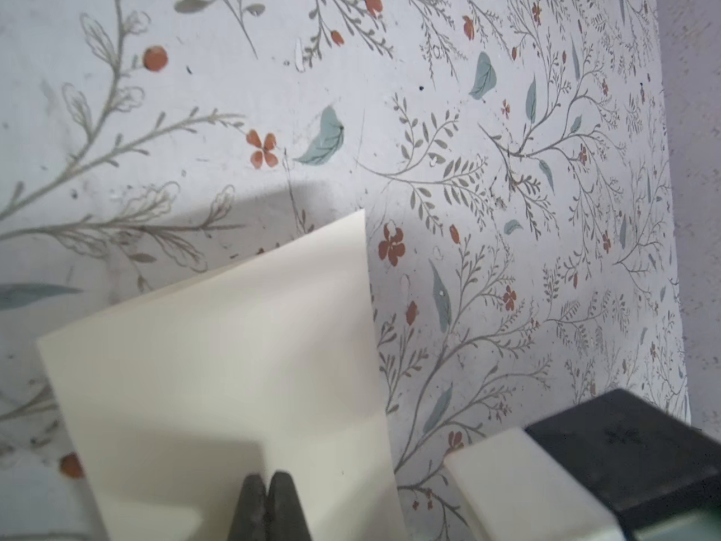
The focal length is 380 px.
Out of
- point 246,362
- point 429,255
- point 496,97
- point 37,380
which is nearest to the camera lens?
point 37,380

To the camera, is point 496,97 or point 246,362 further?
point 496,97

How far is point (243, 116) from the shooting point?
11.3 cm

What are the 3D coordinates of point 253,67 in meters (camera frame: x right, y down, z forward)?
(-0.035, -0.061, 0.117)

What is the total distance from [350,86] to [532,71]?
177mm

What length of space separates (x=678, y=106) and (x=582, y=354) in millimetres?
441

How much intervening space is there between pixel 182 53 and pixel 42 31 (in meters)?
0.035

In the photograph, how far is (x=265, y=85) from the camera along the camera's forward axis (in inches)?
4.71

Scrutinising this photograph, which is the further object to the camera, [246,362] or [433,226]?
[433,226]

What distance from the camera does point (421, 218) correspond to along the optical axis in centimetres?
18.0

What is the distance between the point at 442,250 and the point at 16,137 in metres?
0.167

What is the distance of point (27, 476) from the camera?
6.6cm

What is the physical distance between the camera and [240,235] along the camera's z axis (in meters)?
0.110

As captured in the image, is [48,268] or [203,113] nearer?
[48,268]

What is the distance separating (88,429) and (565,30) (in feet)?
1.253

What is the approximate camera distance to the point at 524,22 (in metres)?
0.275

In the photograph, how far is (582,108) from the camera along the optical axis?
347mm

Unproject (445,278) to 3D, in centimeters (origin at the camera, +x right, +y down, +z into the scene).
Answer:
(3.7, 0.4, 19.2)

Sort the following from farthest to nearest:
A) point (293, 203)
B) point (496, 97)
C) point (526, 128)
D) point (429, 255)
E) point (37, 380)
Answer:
point (526, 128) → point (496, 97) → point (429, 255) → point (293, 203) → point (37, 380)

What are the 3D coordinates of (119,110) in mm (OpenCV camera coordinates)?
(-61, -39, 85)

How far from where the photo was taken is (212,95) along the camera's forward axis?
4.15 inches

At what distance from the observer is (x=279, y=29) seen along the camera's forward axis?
0.126 metres

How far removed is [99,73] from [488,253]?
19.6cm
